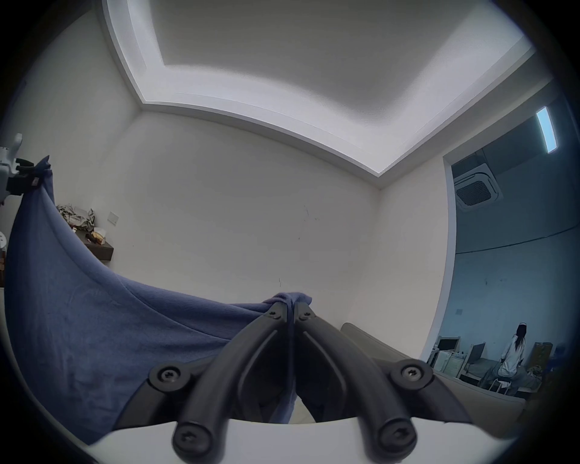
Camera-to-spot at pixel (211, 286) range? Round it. 1.2 m
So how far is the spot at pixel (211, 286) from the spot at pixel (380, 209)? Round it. 1.7 m
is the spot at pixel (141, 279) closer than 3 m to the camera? Yes
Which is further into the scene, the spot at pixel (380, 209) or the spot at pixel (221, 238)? The spot at pixel (380, 209)
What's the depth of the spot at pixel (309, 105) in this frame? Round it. 1.4 m
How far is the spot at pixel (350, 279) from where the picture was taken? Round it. 1.4 m
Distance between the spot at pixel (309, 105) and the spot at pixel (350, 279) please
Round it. 1.7 m
